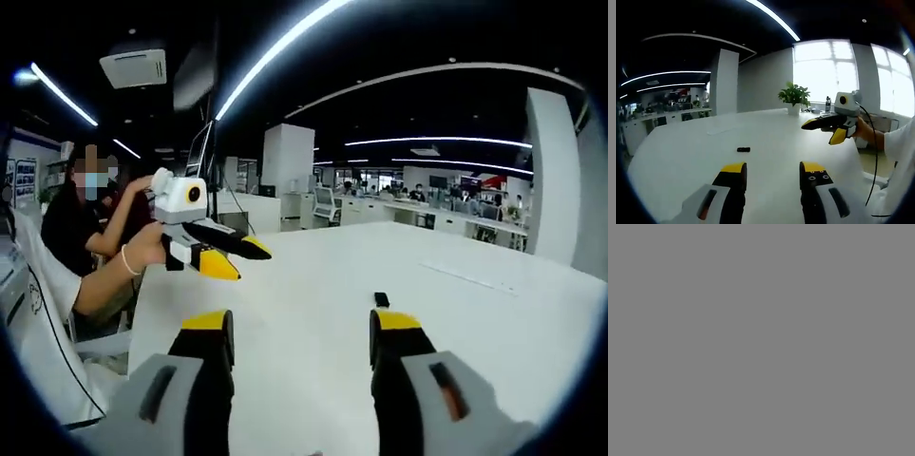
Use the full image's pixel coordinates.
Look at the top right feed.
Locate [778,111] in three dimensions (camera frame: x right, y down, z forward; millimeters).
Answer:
(110, -78, 1319)

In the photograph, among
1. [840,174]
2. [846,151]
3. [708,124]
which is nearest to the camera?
[840,174]

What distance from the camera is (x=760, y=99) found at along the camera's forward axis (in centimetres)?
318.2

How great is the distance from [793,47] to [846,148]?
3.017 m

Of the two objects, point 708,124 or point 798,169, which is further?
point 708,124

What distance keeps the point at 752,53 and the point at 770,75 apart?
1198 mm

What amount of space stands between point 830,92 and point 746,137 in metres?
2.324

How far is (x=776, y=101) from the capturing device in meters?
2.827

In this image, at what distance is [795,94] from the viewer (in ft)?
3.327

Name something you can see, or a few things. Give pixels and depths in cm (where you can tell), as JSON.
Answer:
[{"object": "white table", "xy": [676, 159]}, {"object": "black buckle", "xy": [742, 149], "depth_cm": 29.3}]

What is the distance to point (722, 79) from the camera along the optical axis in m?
2.477

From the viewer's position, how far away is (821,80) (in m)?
2.090

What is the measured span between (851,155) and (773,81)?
2867 millimetres

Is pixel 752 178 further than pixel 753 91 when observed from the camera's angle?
No

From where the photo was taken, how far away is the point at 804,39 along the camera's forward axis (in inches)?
79.51

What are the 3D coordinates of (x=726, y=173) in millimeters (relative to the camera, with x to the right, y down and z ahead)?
(-43, 55, 79)

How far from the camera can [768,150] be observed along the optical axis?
0.302 meters

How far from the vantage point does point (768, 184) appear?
162 millimetres
